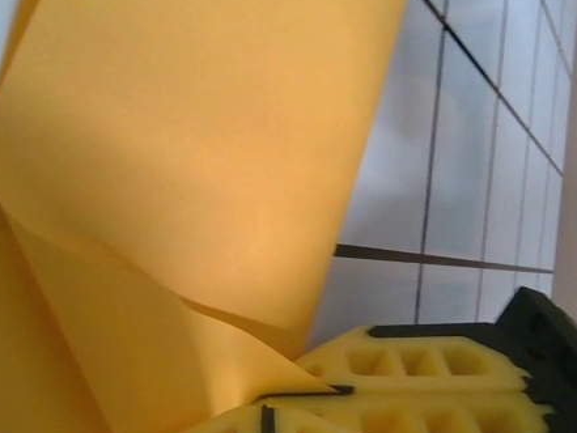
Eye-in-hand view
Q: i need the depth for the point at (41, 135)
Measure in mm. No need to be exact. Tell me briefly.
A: About 78 millimetres.
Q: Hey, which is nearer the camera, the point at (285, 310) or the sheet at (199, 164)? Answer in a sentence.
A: The sheet at (199, 164) is nearer.
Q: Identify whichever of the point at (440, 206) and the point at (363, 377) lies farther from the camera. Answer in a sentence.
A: The more distant is the point at (440, 206).
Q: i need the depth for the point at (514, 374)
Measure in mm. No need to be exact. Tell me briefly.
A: Approximately 124 millimetres.
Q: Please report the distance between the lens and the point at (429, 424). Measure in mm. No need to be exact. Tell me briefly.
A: Maybe 112 millimetres.
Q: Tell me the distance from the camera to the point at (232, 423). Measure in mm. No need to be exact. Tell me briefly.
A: Depth: 81 millimetres.
